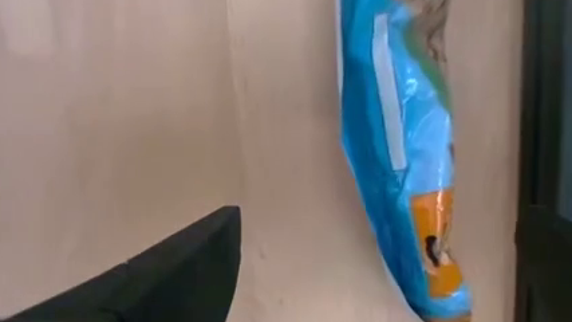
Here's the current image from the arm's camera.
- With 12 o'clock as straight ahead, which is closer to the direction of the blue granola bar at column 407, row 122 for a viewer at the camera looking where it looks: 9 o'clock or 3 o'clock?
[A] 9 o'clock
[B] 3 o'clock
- B
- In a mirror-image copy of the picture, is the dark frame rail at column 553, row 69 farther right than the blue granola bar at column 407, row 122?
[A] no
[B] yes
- A
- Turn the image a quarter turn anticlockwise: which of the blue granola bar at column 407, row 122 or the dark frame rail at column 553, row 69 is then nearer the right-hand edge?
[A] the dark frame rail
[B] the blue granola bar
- B
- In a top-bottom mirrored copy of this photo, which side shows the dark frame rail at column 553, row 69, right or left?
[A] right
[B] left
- A
